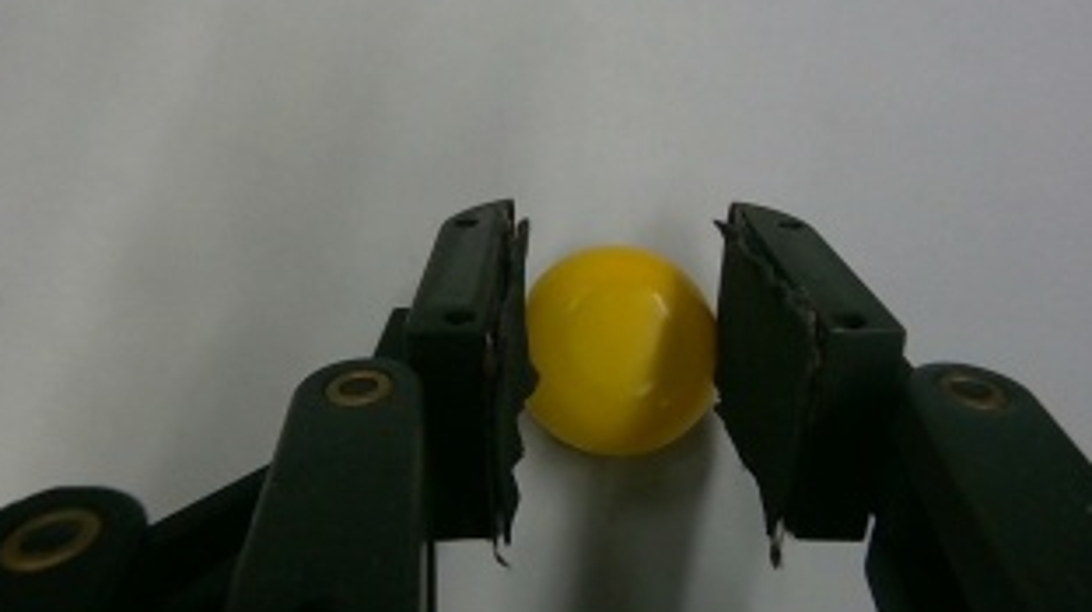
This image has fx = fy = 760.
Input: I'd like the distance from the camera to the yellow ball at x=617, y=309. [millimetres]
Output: 89
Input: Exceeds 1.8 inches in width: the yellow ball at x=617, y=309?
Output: no
